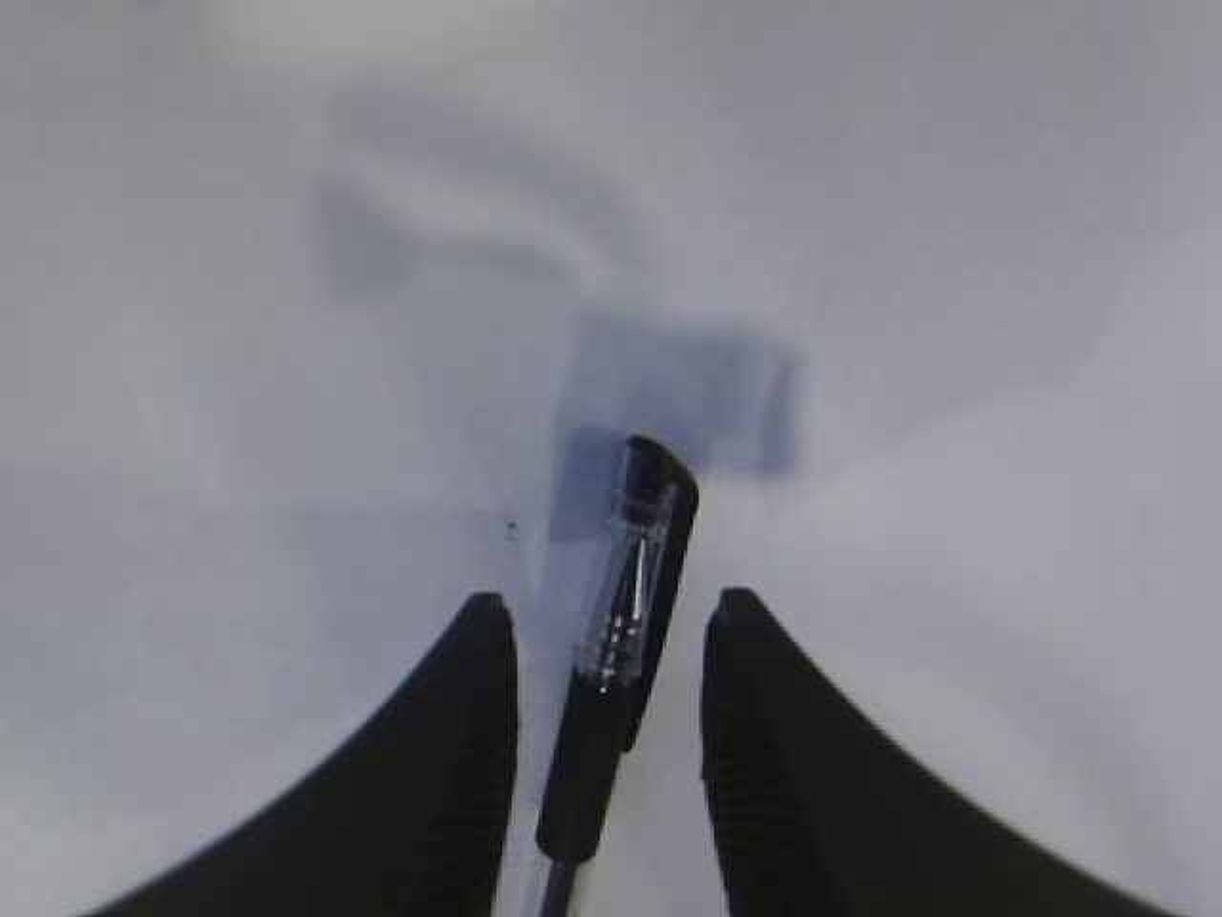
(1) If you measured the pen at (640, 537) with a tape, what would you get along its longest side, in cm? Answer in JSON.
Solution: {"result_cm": 6.7}
